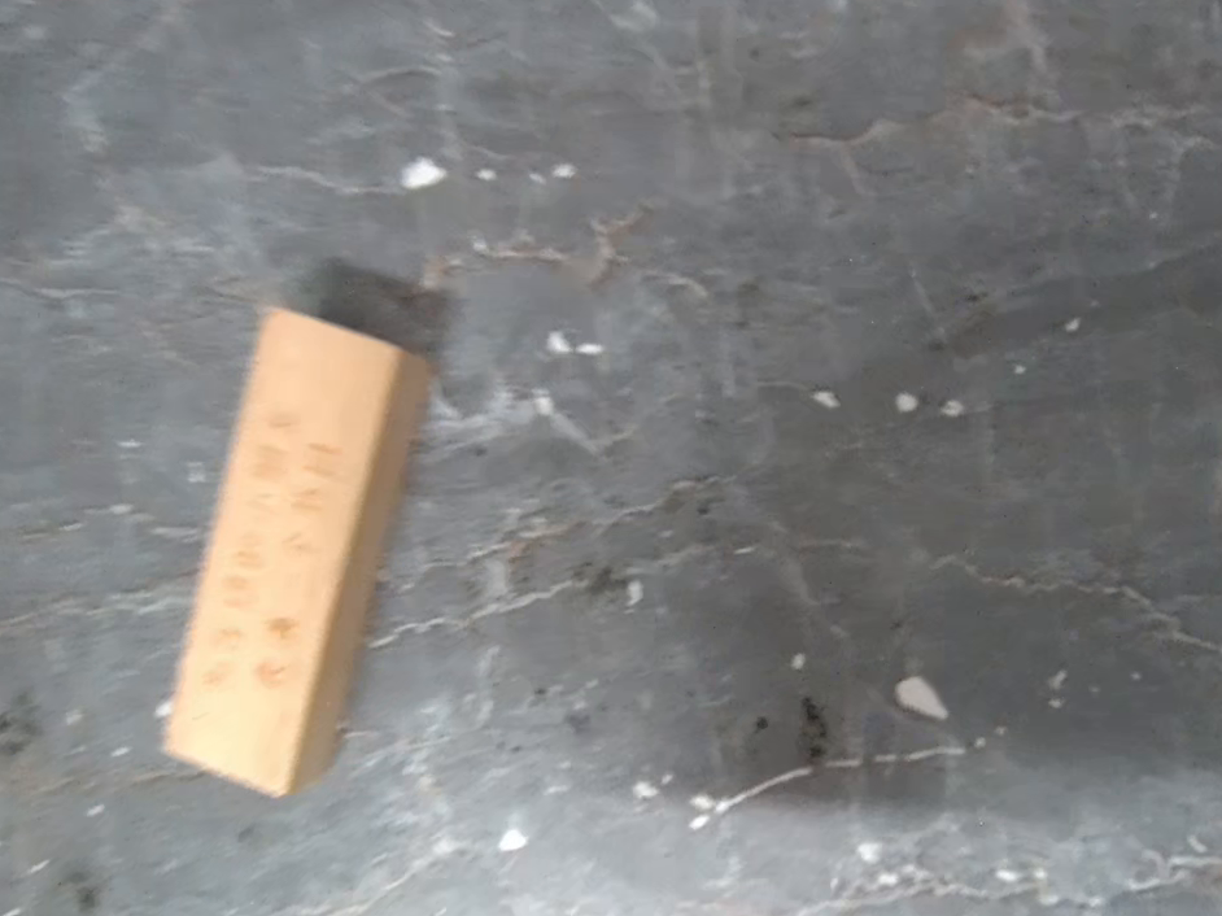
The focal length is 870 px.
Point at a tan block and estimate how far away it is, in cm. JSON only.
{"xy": [335, 391], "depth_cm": 14.2}
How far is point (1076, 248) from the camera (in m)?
0.139
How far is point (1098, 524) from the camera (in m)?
0.141
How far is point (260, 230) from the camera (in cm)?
15.7
